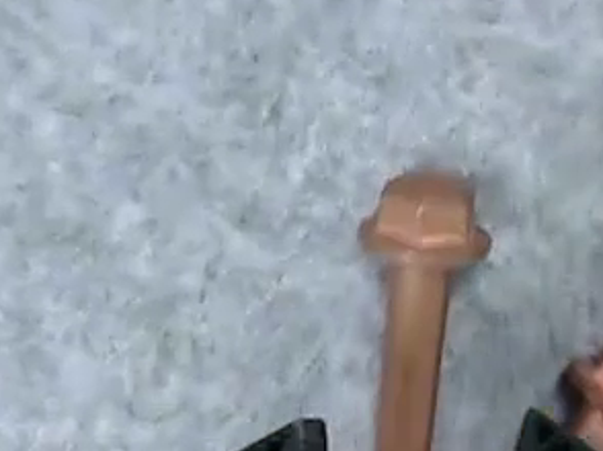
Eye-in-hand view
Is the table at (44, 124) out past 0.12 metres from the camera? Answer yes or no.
yes
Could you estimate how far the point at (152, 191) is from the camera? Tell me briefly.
Somewhere near 0.150 metres.
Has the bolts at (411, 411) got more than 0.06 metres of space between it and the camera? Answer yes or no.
yes
